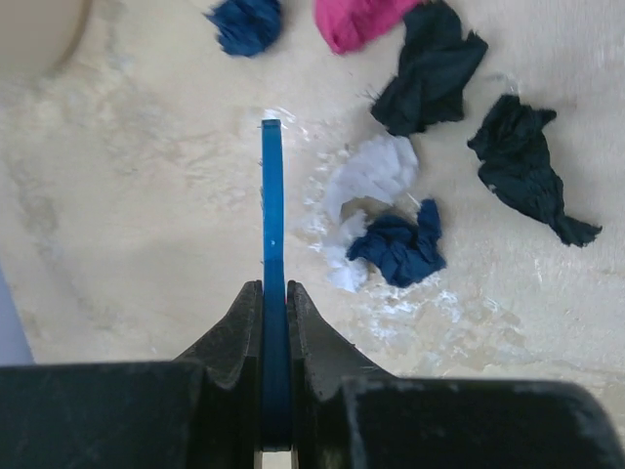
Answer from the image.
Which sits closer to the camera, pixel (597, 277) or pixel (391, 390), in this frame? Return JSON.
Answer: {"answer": "pixel (391, 390)"}
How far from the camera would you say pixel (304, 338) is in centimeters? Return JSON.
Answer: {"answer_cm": 9.6}
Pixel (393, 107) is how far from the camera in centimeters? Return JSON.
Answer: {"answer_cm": 23.7}
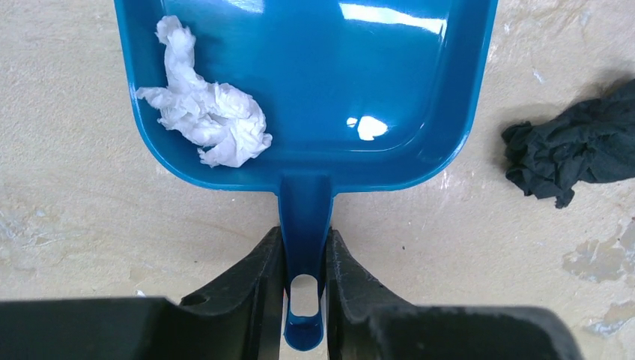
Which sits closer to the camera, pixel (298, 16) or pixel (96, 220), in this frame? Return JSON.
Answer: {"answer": "pixel (298, 16)"}
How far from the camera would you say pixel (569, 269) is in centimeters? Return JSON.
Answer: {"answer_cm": 16.9}
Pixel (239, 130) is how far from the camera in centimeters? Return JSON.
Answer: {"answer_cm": 11.9}
